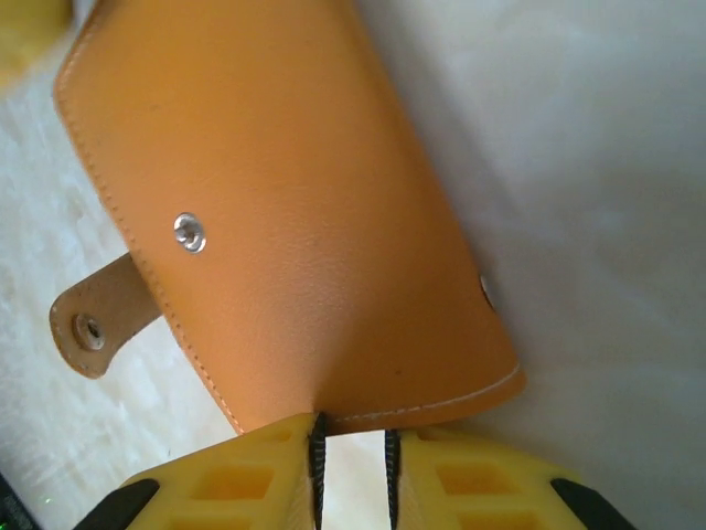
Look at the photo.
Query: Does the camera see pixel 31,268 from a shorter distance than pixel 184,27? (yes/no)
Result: no
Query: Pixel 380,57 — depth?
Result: Approximately 3.1 inches.
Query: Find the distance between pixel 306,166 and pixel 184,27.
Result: Looks like 1.4 inches.
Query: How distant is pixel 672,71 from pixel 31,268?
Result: Roughly 10.2 inches in a straight line.
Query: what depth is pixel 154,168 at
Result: Close to 3.8 inches.
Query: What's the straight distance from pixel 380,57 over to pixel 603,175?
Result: Estimated: 1.7 inches.
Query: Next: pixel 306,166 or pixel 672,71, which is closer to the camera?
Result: Pixel 672,71, it seems.
